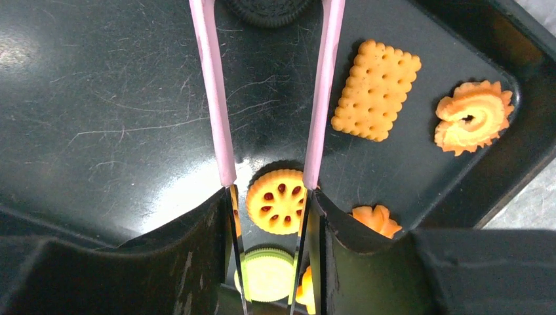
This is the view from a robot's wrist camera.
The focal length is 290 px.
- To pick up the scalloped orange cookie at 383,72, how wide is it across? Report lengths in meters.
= 0.031
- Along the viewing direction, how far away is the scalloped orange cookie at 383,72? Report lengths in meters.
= 0.140
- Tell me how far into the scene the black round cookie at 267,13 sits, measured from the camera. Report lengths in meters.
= 0.121
